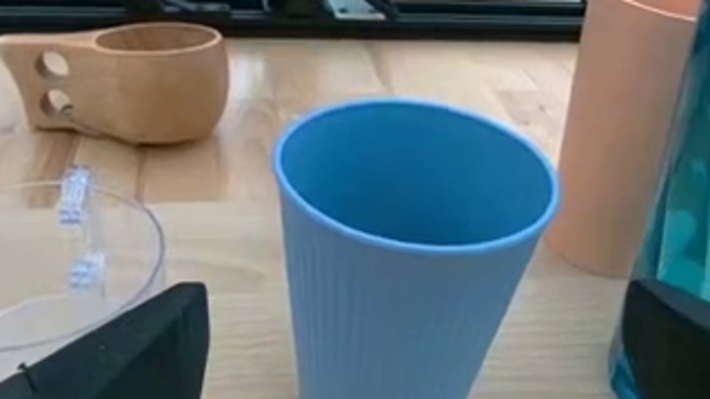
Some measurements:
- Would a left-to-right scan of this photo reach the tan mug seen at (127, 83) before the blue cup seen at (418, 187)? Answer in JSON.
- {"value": "yes"}
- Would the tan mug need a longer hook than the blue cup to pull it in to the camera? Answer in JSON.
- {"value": "yes"}
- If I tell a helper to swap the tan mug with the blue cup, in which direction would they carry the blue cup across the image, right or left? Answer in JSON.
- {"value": "left"}
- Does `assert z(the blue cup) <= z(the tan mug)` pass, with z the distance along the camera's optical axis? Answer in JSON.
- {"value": "yes"}
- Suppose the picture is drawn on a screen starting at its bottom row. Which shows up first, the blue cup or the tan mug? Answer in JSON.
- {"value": "the blue cup"}
